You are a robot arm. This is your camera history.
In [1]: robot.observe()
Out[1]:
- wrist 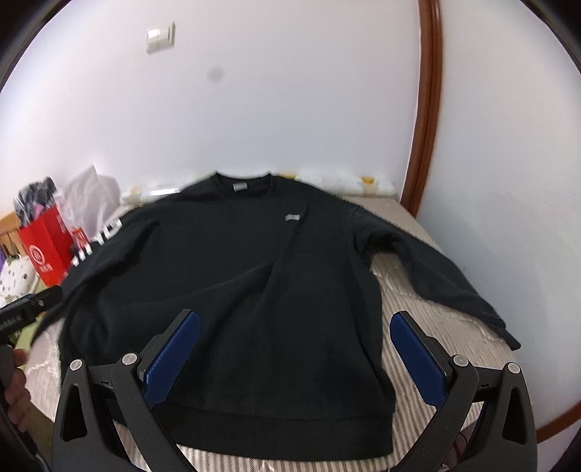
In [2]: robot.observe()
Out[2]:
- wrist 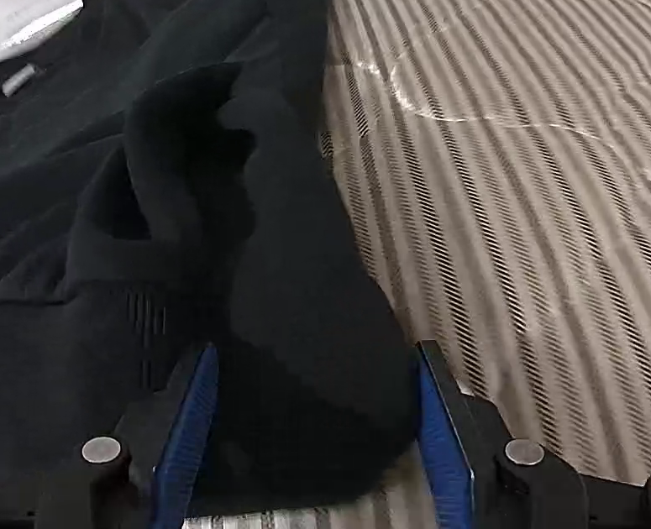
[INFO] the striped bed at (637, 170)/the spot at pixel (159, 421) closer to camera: The spot at pixel (159, 421)
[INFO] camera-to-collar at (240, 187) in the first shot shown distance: 54.5 centimetres
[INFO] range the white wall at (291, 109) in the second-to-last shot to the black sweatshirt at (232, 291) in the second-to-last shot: 49.6 centimetres
